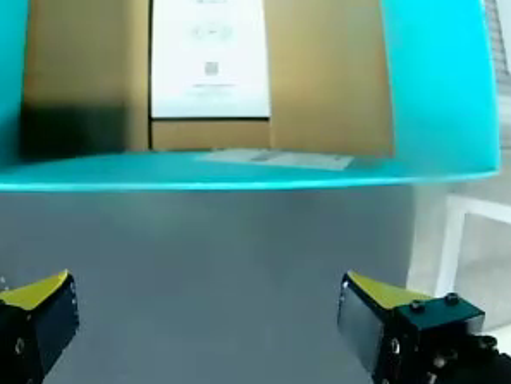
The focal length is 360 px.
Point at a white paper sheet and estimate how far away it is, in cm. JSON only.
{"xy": [210, 38], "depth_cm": 34.9}
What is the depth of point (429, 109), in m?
0.286
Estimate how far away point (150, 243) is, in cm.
35.0
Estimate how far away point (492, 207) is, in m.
0.613
